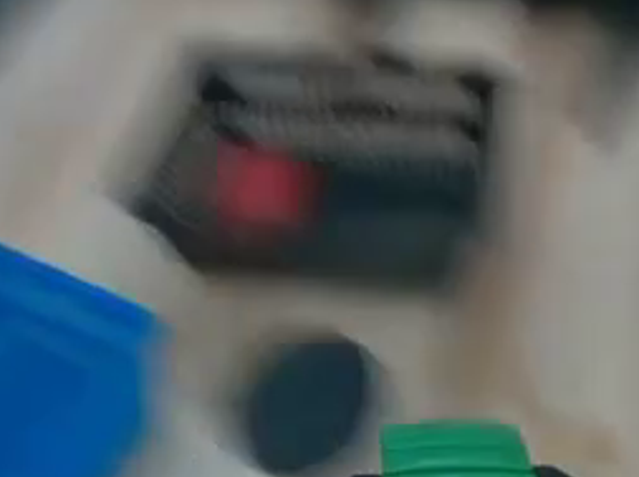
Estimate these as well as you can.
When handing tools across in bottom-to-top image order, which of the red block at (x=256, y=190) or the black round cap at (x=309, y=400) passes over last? The red block
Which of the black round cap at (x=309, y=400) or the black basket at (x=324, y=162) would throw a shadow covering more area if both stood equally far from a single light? The black basket
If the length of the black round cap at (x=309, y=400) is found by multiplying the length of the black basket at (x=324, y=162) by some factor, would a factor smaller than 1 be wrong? No
